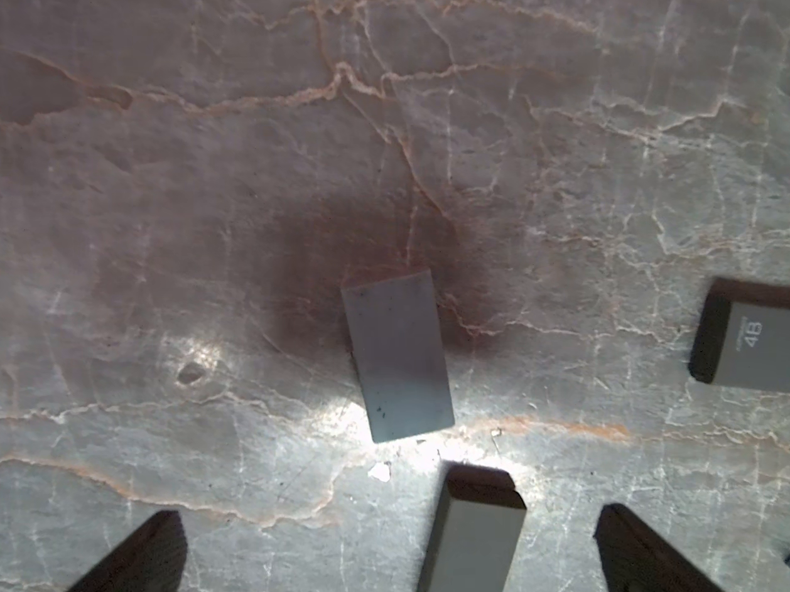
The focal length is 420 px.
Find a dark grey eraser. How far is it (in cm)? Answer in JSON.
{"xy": [470, 558], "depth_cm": 13.2}
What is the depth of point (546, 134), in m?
0.117
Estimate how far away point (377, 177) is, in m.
0.117
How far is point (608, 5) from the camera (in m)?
0.112
